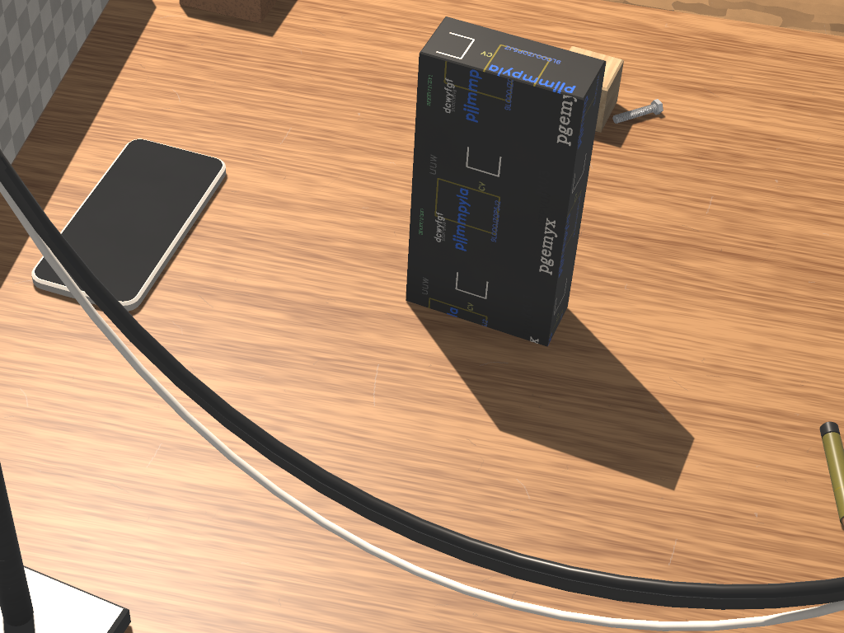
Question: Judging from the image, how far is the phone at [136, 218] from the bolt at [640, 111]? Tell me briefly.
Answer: ~356 mm

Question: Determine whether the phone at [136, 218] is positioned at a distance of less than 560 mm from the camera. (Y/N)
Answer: N

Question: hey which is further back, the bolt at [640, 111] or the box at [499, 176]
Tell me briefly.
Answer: The bolt is deeper.

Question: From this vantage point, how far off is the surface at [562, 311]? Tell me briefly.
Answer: Close to 961 mm.

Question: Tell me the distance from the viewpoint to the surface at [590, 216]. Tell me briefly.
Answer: Its depth is about 1035 mm.

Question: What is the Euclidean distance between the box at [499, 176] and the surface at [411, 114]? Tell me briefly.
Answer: The distance is about 239 mm.

